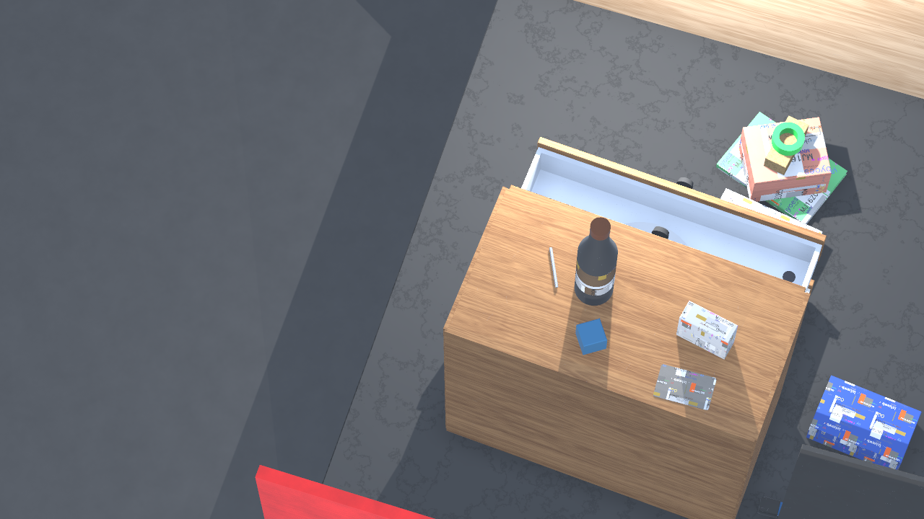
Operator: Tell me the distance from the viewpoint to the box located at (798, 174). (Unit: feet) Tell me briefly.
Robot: The depth is 15 ft.
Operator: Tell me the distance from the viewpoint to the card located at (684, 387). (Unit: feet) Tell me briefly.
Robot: The depth is 14 ft.
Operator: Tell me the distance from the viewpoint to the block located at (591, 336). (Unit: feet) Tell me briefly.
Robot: The depth is 13 ft.
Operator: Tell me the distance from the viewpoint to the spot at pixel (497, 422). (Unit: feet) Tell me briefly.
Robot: The depth is 15 ft.
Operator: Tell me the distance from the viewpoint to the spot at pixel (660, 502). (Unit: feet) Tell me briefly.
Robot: The depth is 15 ft.
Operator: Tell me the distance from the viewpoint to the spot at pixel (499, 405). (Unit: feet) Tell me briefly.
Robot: The depth is 14 ft.
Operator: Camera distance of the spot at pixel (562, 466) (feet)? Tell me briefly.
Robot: About 15 ft from the camera.
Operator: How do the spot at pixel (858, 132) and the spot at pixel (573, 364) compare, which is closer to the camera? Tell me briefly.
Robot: The spot at pixel (573, 364) is closer.
